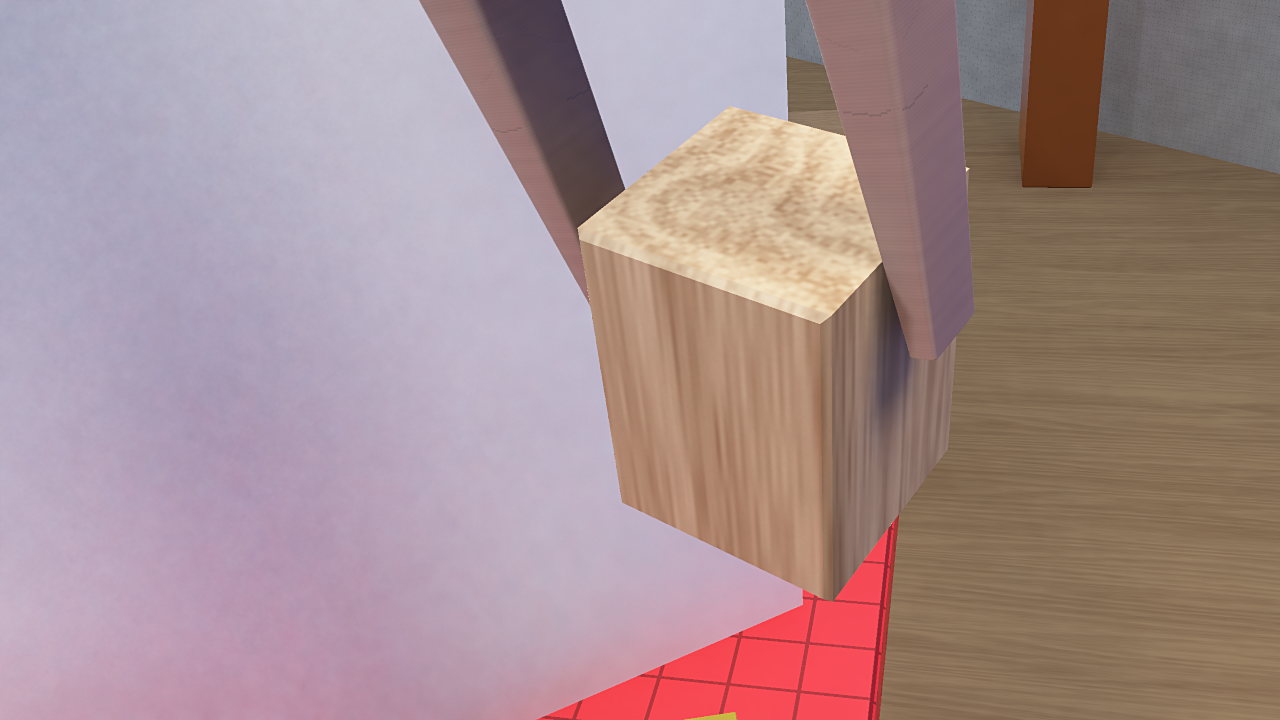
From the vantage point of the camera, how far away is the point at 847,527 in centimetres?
19.9

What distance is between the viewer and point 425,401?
1.181 feet

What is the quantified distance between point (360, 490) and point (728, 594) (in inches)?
5.93

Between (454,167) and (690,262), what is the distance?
0.558 ft

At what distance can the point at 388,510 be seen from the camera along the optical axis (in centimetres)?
36.9

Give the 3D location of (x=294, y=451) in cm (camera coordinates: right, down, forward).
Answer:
(-9.6, 2.5, 34.7)

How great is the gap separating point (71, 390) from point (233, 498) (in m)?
0.05

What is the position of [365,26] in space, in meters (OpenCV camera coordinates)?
(-0.068, -0.083, 0.310)

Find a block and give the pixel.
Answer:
(760, 352)

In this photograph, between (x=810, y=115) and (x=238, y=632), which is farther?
(x=810, y=115)

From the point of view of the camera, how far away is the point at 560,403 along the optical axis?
382mm

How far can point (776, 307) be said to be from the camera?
171 millimetres

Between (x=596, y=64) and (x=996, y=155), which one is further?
(x=996, y=155)

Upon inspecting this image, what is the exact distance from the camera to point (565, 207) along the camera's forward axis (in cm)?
21.1

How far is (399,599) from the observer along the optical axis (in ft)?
1.26

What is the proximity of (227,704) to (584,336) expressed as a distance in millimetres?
152

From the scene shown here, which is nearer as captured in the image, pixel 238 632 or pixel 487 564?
pixel 238 632

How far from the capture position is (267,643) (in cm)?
36.7
